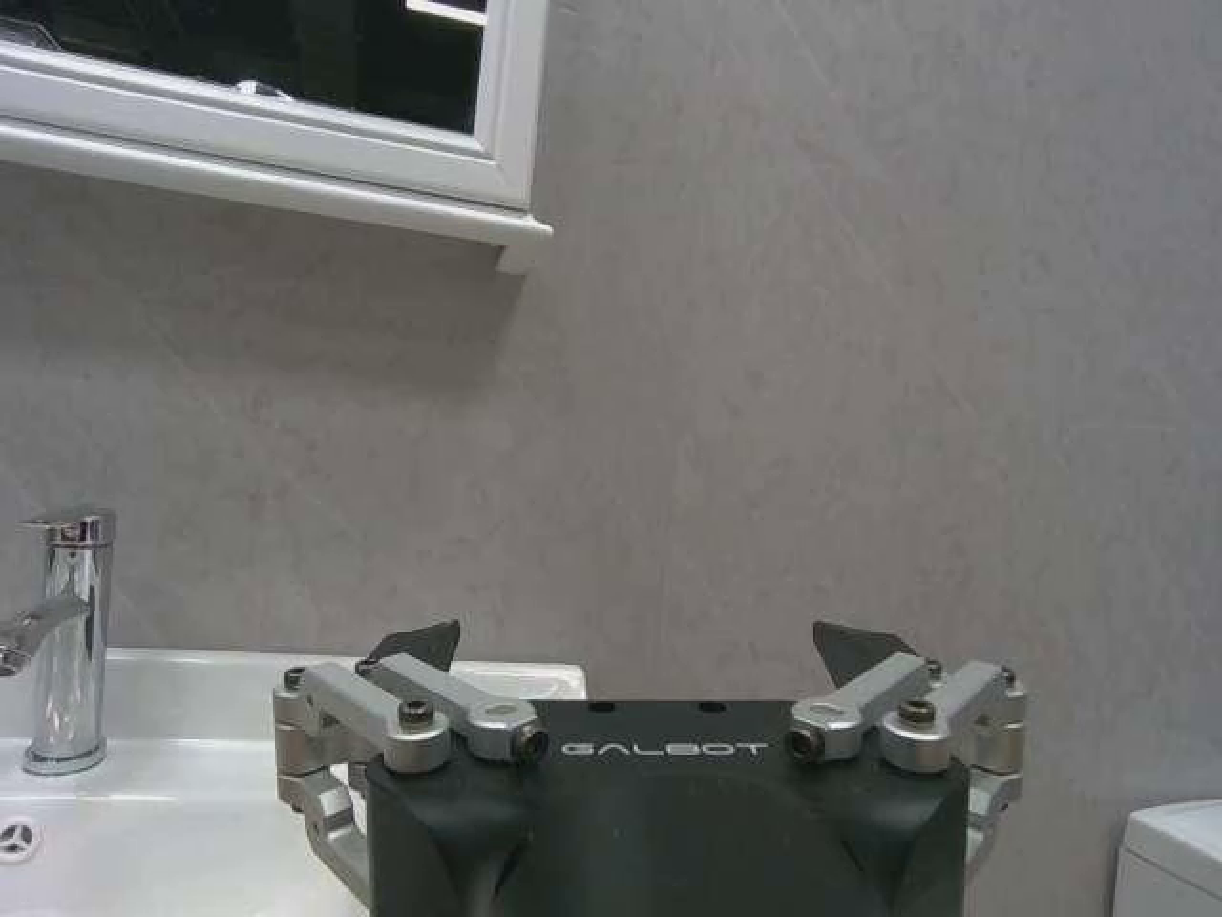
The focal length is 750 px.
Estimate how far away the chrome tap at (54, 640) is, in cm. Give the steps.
True size ≈ 19.4 cm
Edges: (48, 774), (61, 511)
Apparent size = √((61 - 48)² + (774 - 511)²) = 263 px
Distance = focal length × true size / apparent size = 750 × 19.4 / 263 = 55.3 cm
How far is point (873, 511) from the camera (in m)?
0.798
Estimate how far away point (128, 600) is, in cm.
62.4
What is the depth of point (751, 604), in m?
0.768
